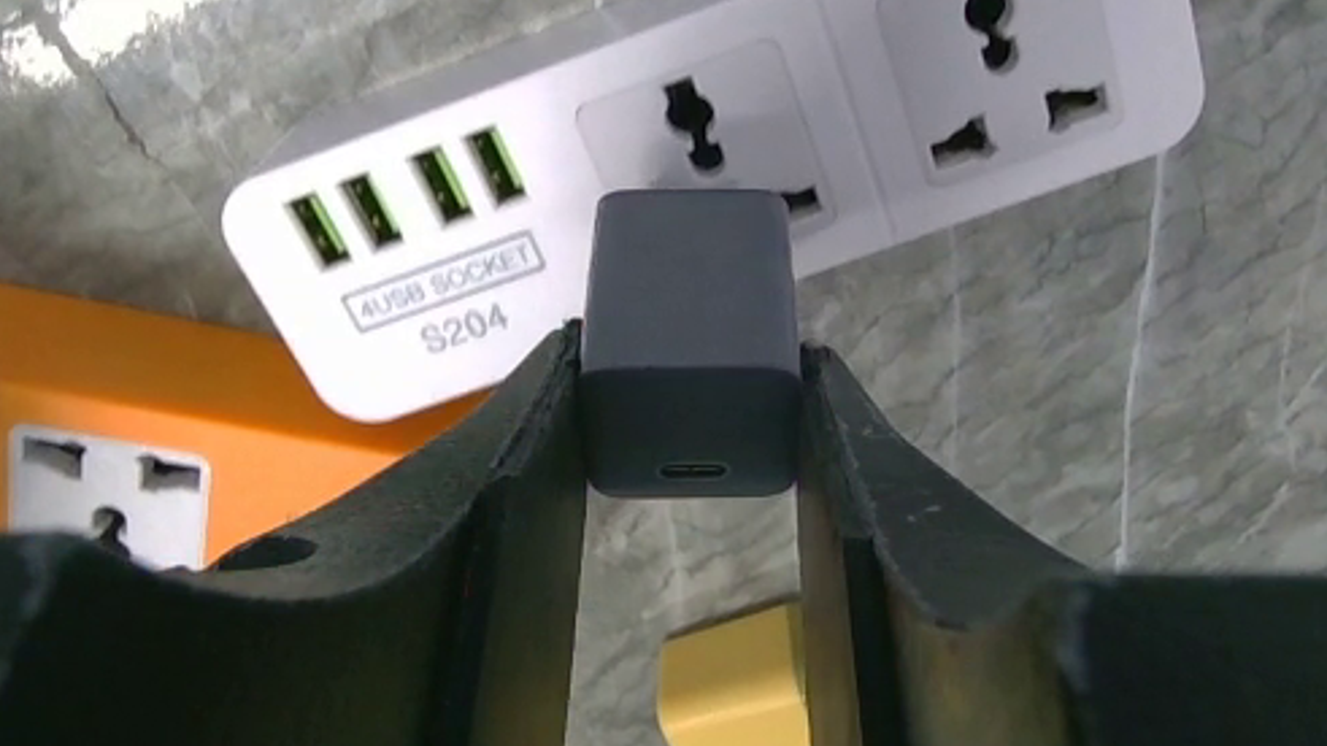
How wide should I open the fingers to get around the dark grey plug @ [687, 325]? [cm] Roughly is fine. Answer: About 3 cm across.
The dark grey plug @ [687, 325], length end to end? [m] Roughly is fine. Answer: 0.04 m or so.
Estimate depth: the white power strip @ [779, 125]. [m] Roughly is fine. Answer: I'd say 0.17 m.
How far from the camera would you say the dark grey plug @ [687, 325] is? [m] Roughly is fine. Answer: Around 0.13 m.
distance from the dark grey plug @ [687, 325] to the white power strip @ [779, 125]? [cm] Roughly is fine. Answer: roughly 5 cm
